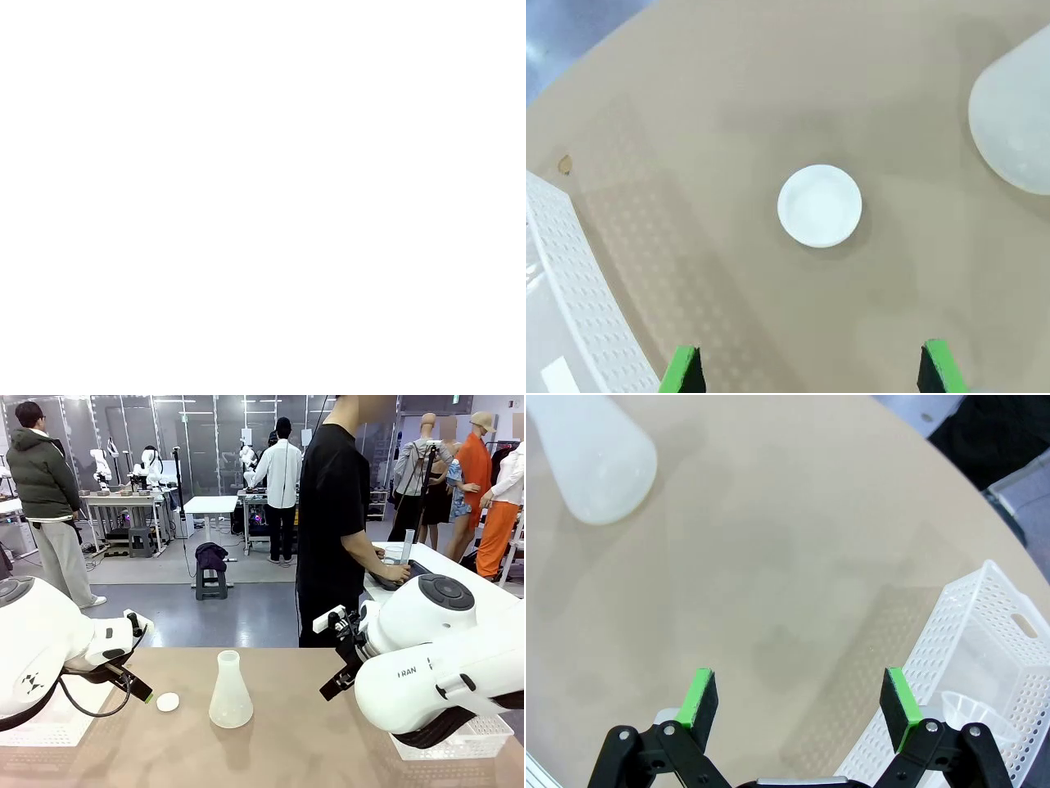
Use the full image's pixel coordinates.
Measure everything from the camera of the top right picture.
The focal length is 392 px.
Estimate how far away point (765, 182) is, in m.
0.262
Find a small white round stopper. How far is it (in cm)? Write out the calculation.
Position in the image: (819, 206)
Opposite edges: (777, 206), (861, 206)
Span in the image = 861 - 777 = 84 px
Physical span: about 5.4 cm
Distance = focal length * physical span / span in the image = 392 * 5.4 / 84 = 25.2 cm
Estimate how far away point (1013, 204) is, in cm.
24.4
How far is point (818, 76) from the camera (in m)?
0.269
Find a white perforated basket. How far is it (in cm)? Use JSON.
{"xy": [535, 302], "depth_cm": 27.1}
